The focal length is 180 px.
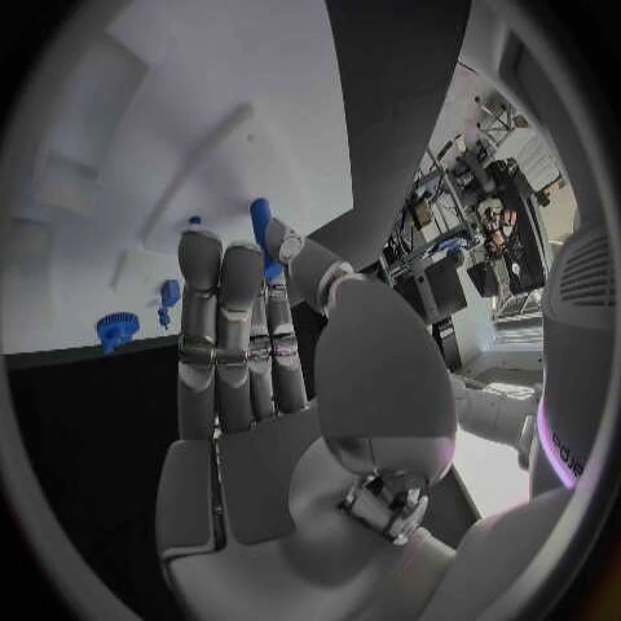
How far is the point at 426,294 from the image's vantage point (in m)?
0.93

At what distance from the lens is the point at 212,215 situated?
0.12m

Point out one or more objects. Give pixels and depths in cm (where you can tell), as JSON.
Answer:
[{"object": "raised white ridge", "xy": [196, 161], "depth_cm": 7.5}, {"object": "slim blue pin", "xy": [261, 230]}]

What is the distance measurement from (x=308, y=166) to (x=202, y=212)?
0.286 feet

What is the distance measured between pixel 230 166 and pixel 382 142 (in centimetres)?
13.5

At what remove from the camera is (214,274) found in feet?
0.23

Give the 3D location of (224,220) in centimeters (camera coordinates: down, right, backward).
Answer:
(-6.0, -6.8, -13.0)

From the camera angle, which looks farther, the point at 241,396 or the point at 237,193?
the point at 237,193

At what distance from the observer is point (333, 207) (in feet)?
0.63

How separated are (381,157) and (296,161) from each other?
9.5 cm

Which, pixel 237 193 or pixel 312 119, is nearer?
pixel 312 119

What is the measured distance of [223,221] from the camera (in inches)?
5.12

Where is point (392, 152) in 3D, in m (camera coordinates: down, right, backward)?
(-0.131, 0.090, -0.138)

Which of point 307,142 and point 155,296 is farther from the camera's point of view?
point 155,296

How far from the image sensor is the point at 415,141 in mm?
129

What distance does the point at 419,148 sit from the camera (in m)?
0.14

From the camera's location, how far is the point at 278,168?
0.11 metres

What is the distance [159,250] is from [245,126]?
0.350ft
